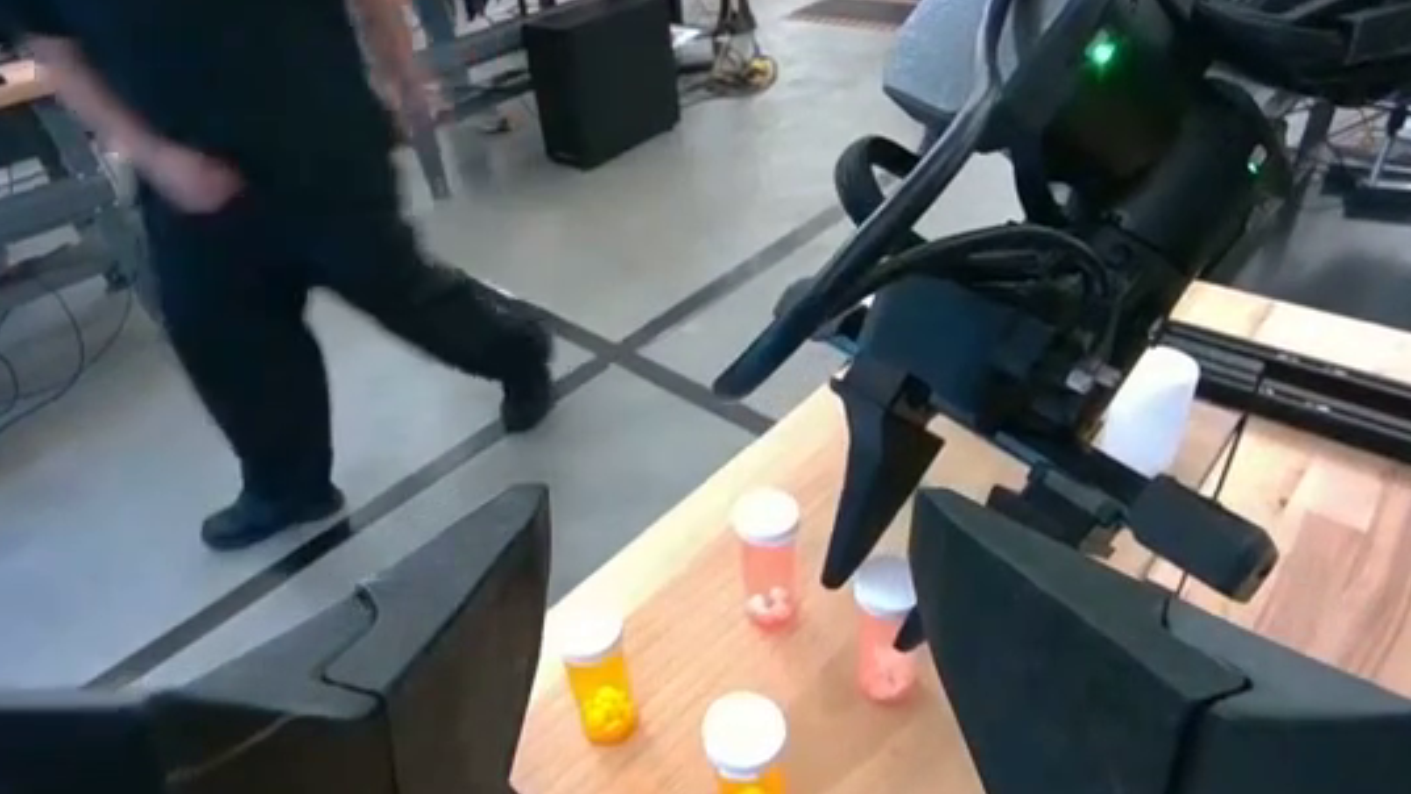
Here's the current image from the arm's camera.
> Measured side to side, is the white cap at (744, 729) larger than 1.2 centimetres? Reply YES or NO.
YES
